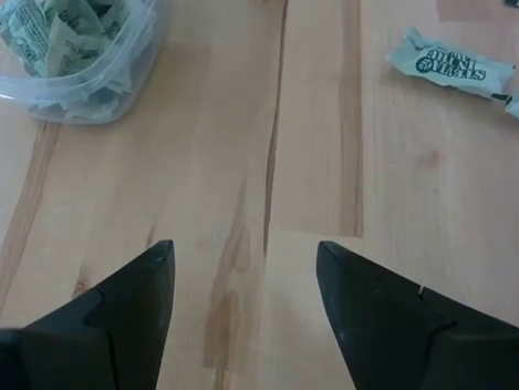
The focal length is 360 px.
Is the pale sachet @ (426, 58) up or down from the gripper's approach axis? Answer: Go up.
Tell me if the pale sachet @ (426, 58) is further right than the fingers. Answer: Yes
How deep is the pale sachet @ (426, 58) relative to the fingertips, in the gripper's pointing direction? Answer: 10.6 cm in the pointing direction.
